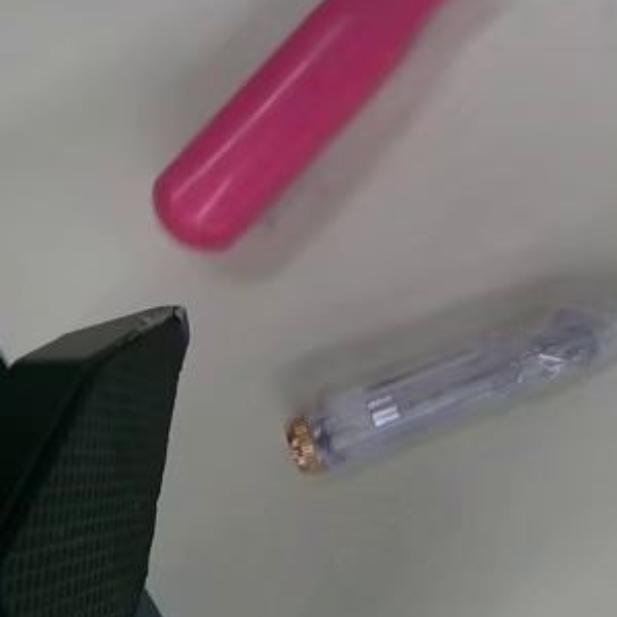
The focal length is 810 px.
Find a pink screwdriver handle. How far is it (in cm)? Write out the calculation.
Pixel: (352, 40)
Edge pixels: (282, 43), (356, 112)
Apparent size = √((356 - 282)² + (112 - 43)²) = 101 px
Actual size ≈ 2.1 cm
Distance = focal length × actual size / apparent size = 810 × 2.1 / 101 = 16.8 cm
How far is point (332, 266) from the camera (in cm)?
18.7
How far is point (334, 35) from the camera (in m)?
0.168
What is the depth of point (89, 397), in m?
0.071
